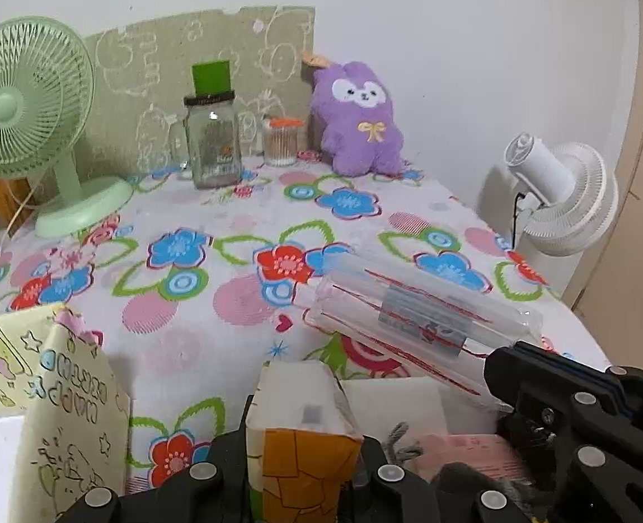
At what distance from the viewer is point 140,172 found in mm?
556

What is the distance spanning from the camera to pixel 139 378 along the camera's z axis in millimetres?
216

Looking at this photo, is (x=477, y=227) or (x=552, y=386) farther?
(x=477, y=227)

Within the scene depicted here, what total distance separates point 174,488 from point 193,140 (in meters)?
0.455

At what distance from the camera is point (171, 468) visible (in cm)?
16.3

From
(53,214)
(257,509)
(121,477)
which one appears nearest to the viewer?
(257,509)

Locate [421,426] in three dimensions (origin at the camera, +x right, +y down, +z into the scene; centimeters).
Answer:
(6.0, 9.3, 17.7)

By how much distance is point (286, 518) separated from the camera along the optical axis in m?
0.059

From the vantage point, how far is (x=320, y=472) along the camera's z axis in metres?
0.060

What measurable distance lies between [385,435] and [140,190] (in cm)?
50.7

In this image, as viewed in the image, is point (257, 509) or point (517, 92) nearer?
point (257, 509)

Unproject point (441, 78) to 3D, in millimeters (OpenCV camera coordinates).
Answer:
(250, -386, 612)

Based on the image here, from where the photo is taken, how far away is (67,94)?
0.929 ft

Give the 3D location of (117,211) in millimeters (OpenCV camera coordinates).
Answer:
(-293, -83, 436)

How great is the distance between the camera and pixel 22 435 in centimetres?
8.0

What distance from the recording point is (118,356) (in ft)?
0.754

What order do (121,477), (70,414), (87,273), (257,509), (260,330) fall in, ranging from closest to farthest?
(257,509) < (70,414) < (121,477) < (260,330) < (87,273)

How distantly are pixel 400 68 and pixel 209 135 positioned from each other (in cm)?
39.5

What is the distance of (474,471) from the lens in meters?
0.126

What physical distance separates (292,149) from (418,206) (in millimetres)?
234

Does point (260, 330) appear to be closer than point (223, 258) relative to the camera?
Yes

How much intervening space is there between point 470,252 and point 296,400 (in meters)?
0.344

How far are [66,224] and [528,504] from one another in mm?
566
